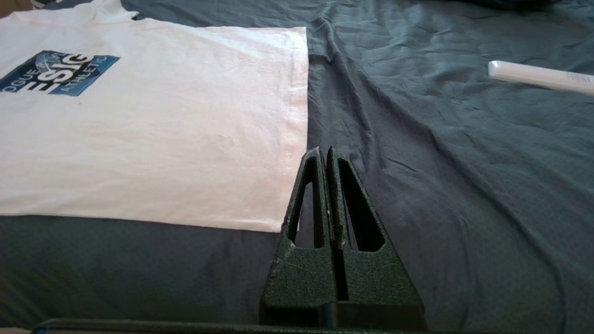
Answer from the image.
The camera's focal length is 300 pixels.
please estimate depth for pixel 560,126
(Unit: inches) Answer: 17.3
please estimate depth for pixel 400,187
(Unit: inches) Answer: 13.6
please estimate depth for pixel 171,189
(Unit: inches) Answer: 13.2
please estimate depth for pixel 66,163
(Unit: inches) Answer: 13.9
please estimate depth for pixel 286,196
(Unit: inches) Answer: 13.0
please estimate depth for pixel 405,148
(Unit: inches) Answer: 15.4
